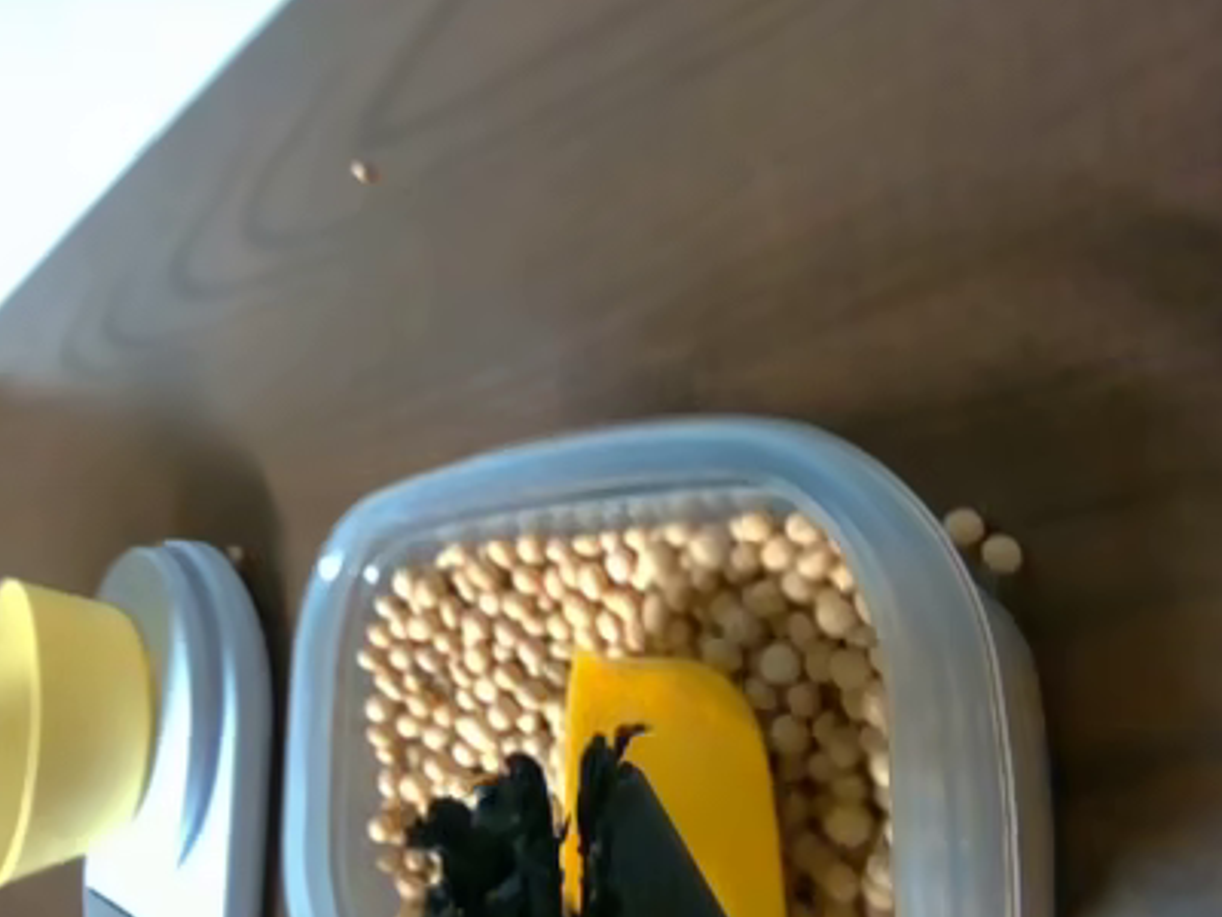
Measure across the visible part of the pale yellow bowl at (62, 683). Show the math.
Actual size ≈ 10.1 cm
Edges: (50, 867), (67, 595)
Apparent size = √((67 − 50)² + (867 − 595)²) = 273 px
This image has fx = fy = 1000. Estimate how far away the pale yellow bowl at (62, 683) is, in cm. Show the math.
Depth = focal length × actual size / apparent size = 1000 × 10.1 / 273 = 37.0 cm
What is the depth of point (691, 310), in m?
0.25
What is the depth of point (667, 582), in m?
0.18
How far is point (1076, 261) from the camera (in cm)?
18.1
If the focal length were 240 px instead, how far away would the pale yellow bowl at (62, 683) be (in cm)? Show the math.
Depth = focal length × actual size / apparent size = 240 × 10.1 / 273 = 8.9 cm
